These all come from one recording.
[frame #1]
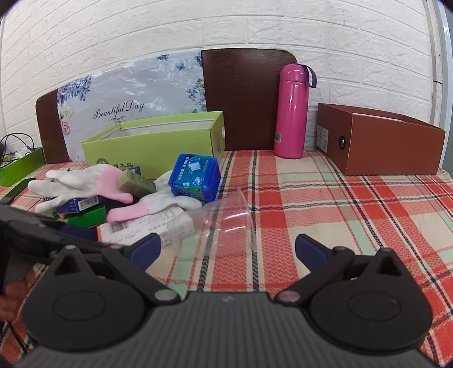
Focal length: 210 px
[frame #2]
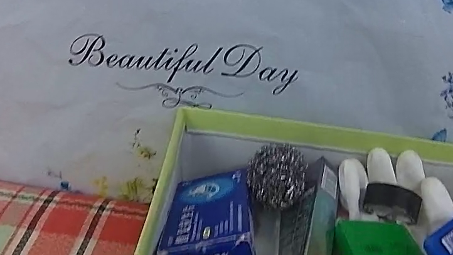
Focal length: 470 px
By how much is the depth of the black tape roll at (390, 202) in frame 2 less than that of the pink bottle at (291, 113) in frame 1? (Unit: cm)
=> 5.3
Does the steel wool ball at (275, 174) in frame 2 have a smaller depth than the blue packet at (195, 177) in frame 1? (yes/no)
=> no
